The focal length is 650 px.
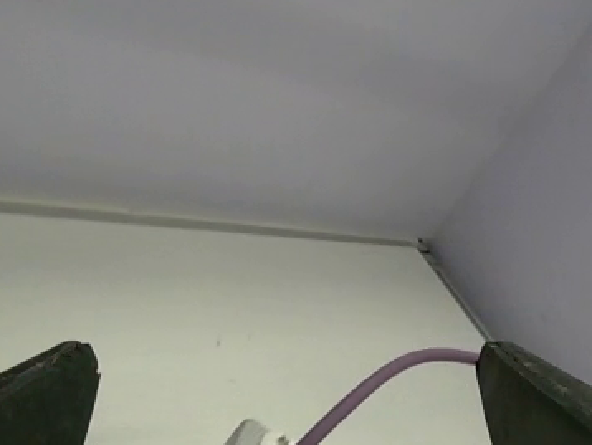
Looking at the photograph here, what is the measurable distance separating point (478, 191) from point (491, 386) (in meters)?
0.96

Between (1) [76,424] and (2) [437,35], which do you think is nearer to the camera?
(1) [76,424]

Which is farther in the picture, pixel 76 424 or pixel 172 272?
pixel 172 272

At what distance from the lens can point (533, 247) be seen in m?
0.97

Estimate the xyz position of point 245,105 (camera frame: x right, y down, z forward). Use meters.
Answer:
(-0.059, -0.137, 0.780)

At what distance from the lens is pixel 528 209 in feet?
3.21

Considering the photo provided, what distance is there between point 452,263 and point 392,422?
16.99 inches

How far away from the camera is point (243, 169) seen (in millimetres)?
846

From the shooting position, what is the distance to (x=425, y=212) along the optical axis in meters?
1.07

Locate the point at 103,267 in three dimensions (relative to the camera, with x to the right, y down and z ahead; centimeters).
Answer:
(-20.8, 4.9, 70.1)

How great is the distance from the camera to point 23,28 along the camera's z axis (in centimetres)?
62.2

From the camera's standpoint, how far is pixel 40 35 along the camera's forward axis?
2.071 ft

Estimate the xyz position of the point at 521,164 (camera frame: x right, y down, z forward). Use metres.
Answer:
(0.348, -0.088, 0.999)

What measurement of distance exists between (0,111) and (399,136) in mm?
513

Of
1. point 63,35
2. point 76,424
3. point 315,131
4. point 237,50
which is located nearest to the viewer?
point 76,424

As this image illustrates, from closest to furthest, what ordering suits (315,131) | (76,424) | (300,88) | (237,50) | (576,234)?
(76,424), (237,50), (300,88), (315,131), (576,234)

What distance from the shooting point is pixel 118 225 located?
30.13 inches

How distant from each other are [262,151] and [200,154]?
0.08 meters

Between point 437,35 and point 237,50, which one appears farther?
point 437,35

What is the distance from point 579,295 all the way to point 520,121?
11.21 inches

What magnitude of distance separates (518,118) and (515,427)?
951 mm

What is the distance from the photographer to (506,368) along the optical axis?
12.8cm

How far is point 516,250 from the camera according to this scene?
0.99 metres
